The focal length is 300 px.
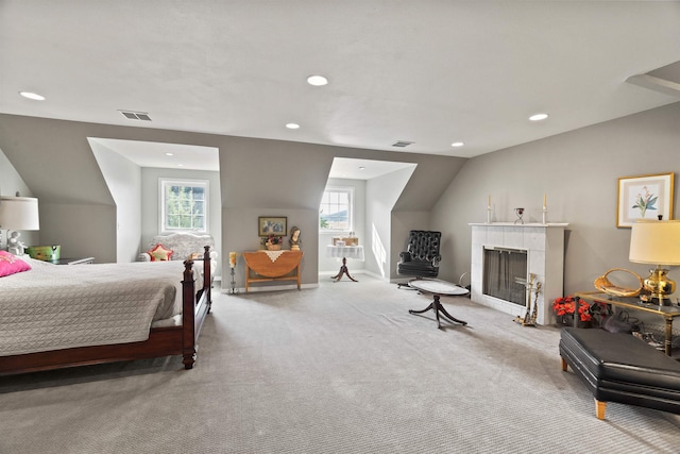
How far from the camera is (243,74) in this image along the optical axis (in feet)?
7.23

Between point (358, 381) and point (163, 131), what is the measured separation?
3.51 metres

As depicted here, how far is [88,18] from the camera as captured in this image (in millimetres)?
1575

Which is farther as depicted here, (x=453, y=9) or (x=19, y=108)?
(x=19, y=108)

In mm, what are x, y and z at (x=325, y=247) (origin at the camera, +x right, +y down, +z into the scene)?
(-313, 441, 6602)

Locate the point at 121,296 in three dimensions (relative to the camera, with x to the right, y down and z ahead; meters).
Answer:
(-1.61, 0.51, 2.23)

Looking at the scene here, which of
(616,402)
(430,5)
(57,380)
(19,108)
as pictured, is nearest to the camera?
(430,5)

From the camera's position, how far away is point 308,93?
2.51 m

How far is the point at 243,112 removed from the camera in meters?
2.99

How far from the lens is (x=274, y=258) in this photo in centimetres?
484

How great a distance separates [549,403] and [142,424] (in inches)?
99.3

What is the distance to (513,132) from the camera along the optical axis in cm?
366

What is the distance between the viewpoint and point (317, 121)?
10.7ft

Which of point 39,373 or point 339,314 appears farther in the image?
point 339,314

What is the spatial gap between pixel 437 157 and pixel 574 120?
2.00m

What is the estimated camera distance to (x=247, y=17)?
1556 millimetres

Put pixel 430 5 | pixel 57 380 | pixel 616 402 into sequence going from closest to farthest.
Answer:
pixel 430 5, pixel 616 402, pixel 57 380

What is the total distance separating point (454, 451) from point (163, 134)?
163 inches

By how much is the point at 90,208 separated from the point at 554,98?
577 centimetres

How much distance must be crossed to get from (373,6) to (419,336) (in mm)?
2811

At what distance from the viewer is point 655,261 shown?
2.37 meters

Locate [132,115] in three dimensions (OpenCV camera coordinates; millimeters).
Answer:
(-2127, -1142, 3098)
